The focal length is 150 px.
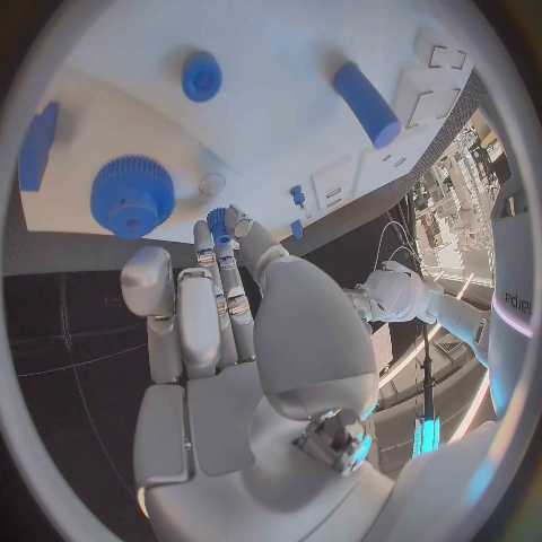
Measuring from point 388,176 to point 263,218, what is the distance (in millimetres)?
243

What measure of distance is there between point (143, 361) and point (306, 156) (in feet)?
2.489

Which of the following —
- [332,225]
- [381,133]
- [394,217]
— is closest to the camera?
[381,133]

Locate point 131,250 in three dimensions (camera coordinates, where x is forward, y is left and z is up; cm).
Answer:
(13.4, 15.6, 1.9)

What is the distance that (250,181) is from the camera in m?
0.129

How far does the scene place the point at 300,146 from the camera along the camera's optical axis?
0.351 feet

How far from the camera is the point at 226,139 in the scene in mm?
75

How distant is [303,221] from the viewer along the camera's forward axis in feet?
0.971

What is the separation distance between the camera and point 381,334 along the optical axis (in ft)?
3.252

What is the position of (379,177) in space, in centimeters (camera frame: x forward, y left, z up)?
(20.1, -19.6, 12.9)

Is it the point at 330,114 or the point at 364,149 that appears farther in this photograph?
the point at 364,149

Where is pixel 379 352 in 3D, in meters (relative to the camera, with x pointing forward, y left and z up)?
(0.971, -0.925, -0.537)

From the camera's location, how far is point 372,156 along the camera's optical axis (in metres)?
0.136

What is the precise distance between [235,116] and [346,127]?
9.6cm

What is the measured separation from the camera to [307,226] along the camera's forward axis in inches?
13.19

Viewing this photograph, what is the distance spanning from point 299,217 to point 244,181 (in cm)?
16.2

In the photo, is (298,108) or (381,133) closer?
(381,133)

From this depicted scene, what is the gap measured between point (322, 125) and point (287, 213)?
14.3cm

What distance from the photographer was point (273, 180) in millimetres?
141

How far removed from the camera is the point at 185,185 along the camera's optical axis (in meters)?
0.102

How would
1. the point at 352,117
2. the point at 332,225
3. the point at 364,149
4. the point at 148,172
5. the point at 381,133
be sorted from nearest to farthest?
1. the point at 381,133
2. the point at 148,172
3. the point at 352,117
4. the point at 364,149
5. the point at 332,225

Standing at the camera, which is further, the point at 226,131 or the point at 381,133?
the point at 226,131

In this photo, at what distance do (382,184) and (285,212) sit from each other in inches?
8.55
